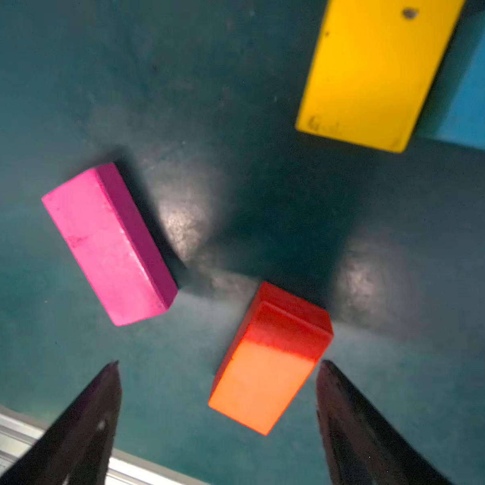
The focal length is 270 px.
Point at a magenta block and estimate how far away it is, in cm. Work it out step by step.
Position in the image: (92, 209)
Endpoints: (75, 177), (150, 317)
Apparent size = √((150 - 75)² + (317 - 177)²) = 159 px
Real size ≈ 5.9 cm
Depth = focal length × real size / apparent size = 270 × 5.9 / 159 = 10.0 cm
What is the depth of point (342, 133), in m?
0.079
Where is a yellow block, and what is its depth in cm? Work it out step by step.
Position in the image: (383, 41)
Endpoints: (316, 48), (432, 79)
Apparent size = √((432 - 316)² + (79 - 48)²) = 120 px
Real size ≈ 3.1 cm
Depth = focal length × real size / apparent size = 270 × 3.1 / 120 = 7.0 cm
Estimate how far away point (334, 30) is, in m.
0.073
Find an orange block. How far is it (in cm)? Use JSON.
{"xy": [281, 344], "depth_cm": 10.6}
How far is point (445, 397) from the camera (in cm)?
11.4
